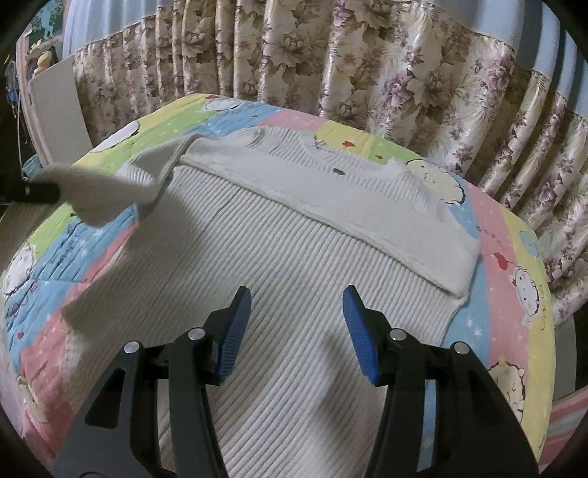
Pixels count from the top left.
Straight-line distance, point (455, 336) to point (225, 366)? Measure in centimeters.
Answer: ~23.5cm
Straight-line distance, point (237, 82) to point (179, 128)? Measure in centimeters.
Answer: ~45.1cm
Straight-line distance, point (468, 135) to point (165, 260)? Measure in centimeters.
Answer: ~71.6cm
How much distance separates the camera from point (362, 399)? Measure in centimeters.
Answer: ~13.8cm
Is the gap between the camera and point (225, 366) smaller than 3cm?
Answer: No
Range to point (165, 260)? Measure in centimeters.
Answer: ~19.4cm
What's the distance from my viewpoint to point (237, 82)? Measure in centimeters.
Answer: ~68.6cm
